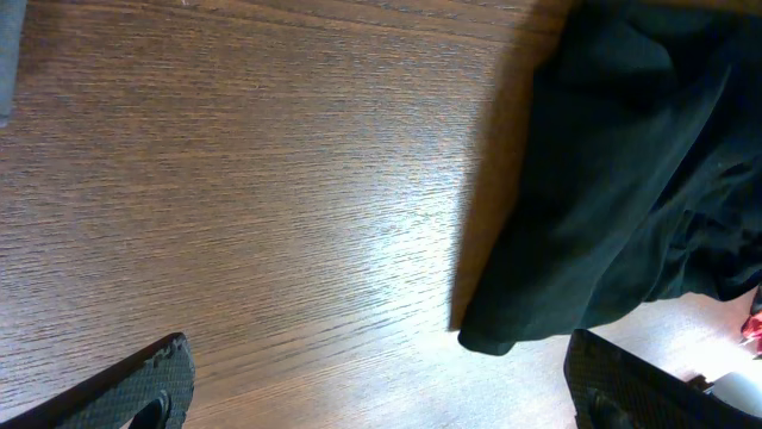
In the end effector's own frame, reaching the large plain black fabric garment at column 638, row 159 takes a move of 13.6 cm right, 1.0 cm up and 12.4 cm forward.
